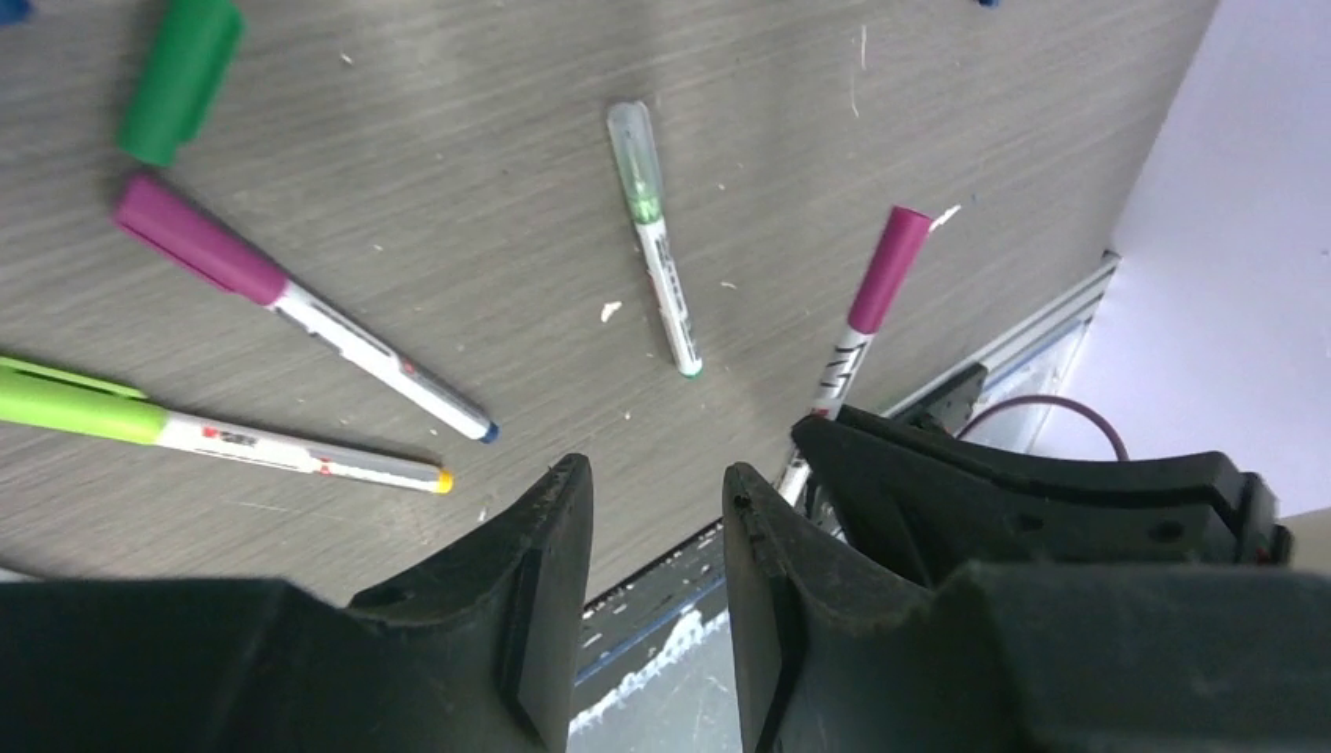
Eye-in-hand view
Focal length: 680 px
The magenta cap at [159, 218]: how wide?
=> 1.4 cm.
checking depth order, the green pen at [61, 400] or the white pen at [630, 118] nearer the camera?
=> The green pen.
